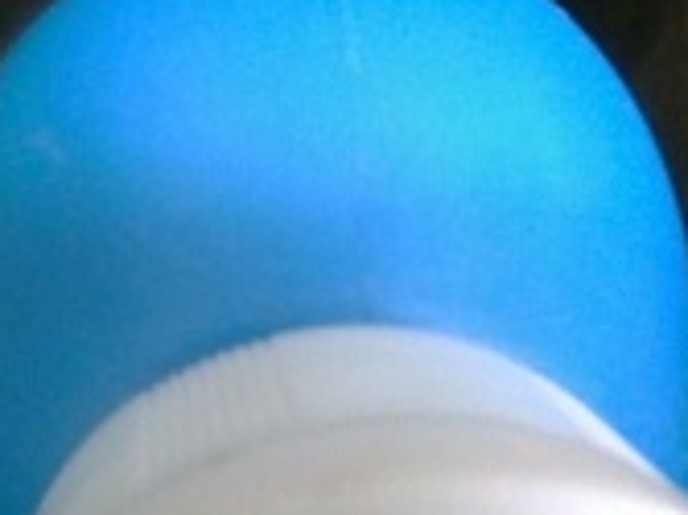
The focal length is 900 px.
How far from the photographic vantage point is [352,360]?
69 millimetres

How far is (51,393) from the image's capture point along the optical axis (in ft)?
0.244

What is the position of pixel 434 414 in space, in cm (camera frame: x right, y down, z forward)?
(0.6, 1.0, 6.4)

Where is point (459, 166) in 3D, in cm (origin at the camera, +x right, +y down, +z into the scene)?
(0.9, -0.8, 7.9)

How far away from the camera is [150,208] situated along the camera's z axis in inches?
2.90

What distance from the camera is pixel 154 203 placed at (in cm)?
7.4

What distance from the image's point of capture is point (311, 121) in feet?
0.248

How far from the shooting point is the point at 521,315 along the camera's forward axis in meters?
0.081

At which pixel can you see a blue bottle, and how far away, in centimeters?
(315, 170), 7.5 centimeters

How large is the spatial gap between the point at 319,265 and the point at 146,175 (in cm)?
1.6

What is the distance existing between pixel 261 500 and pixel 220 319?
0.021 m

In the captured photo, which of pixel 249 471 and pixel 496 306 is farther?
pixel 496 306

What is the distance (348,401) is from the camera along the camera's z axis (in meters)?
0.065

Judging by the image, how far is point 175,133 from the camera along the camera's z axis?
7.4cm

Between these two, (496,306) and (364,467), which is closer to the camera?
(364,467)

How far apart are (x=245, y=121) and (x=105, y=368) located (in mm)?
24
